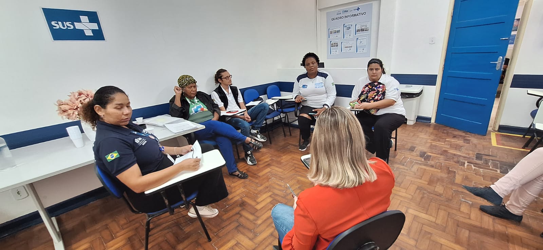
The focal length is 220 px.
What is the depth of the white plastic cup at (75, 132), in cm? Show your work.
Opposite edges: (75, 125), (79, 141)
Real size: about 14.2 cm
Size in the image = sqrt((79 - 75)^2 + (141 - 125)^2) = 16 px
Distance = focal length * real size / size in the image = 220 * 14.2 / 16 = 195.2 cm
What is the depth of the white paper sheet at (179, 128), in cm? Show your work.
Opposite edges: (164, 125), (198, 127)
Real size: about 35.9 cm
Size in the image = sqrt((198 - 164)^2 + (127 - 125)^2) = 34 px
Distance = focal length * real size / size in the image = 220 * 35.9 / 34 = 232.3 cm
